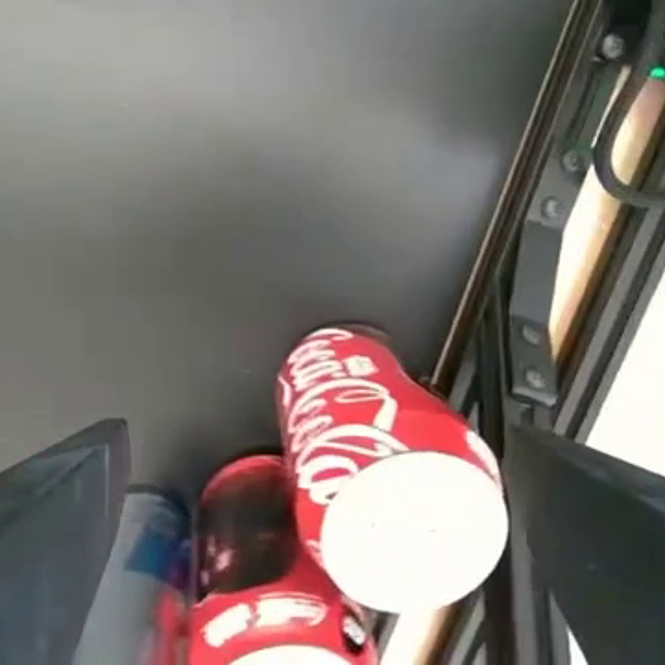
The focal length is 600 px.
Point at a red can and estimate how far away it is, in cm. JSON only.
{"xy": [394, 468], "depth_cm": 16.9}
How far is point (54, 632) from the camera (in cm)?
7.7
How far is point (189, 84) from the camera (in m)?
0.248
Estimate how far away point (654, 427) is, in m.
0.283
